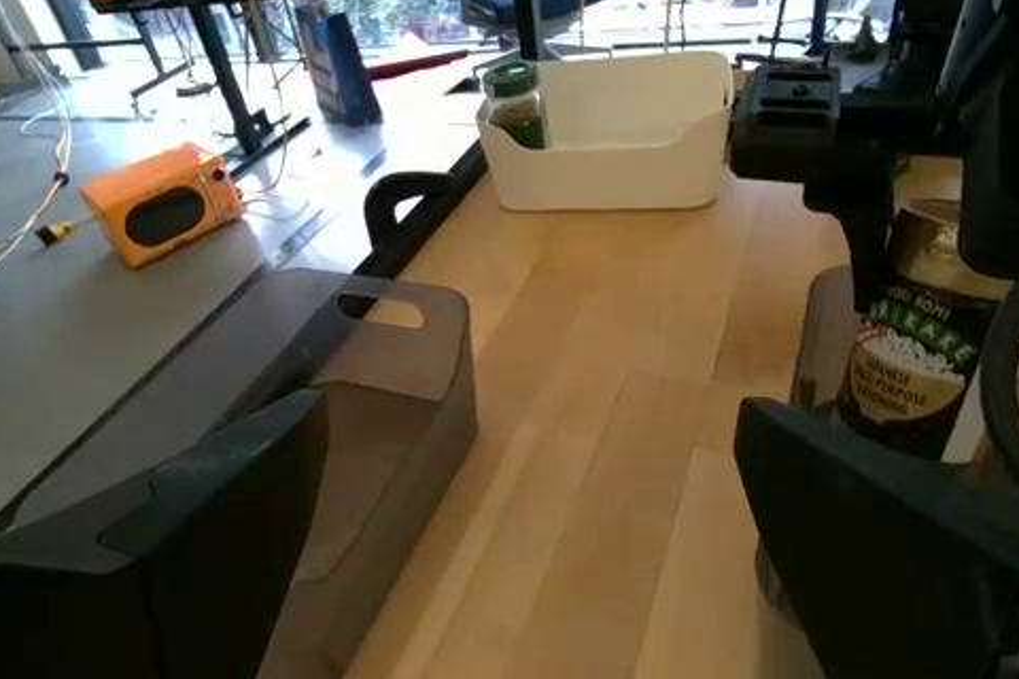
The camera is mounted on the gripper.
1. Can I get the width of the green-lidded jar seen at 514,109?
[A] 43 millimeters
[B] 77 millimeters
A
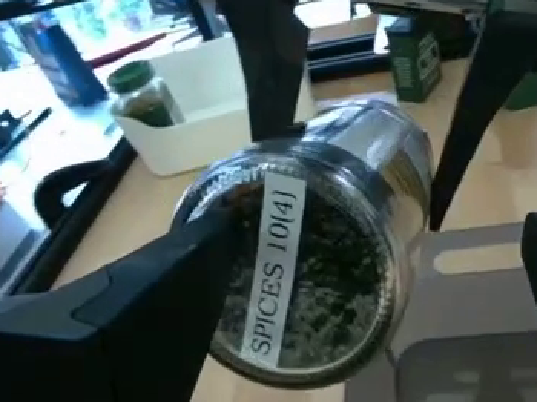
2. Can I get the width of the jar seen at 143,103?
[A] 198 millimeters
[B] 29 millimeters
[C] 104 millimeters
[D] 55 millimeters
D
